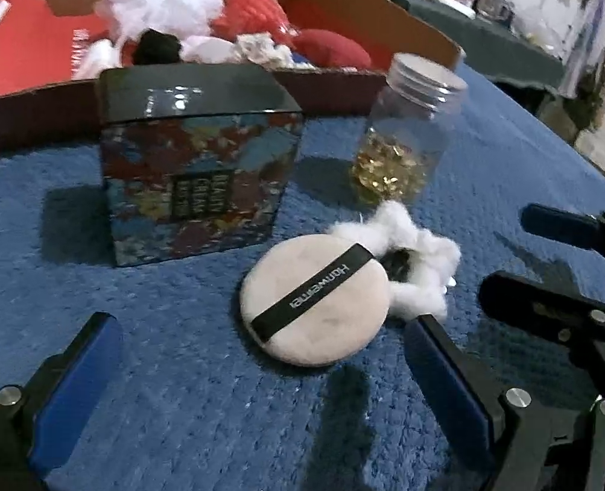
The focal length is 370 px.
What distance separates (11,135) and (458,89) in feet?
0.741

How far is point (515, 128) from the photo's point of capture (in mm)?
367

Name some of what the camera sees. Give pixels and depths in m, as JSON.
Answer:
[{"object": "round beige powder puff", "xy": [314, 299], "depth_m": 0.130}, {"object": "dark floral square box", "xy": [199, 168], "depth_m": 0.117}]

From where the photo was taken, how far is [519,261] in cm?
20.4

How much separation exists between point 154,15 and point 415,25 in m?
0.220

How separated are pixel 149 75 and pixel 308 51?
0.224m

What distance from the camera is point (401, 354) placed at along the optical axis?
0.142 metres

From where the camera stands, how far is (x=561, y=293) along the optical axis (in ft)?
0.356

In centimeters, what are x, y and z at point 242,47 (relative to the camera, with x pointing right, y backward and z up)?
(-3.9, -22.5, 13.4)

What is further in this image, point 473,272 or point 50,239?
point 473,272

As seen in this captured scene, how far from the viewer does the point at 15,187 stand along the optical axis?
0.139 m

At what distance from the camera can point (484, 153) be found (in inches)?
11.36

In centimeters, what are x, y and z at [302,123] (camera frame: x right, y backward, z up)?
(0.0, -12.3, 4.2)

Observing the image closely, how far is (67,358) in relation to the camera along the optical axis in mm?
77

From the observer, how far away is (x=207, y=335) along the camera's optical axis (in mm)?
127

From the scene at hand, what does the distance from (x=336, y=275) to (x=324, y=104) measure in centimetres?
14.3

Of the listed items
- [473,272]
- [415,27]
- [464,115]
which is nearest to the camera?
[473,272]

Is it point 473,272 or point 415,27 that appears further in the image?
point 415,27
